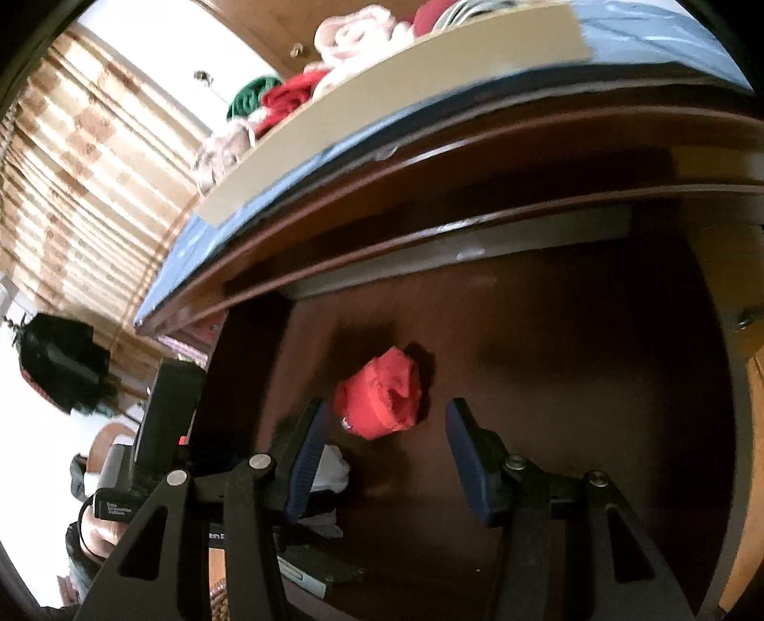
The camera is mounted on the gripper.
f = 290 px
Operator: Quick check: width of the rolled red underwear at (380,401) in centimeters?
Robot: 6.8
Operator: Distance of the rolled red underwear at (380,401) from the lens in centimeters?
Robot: 20.1
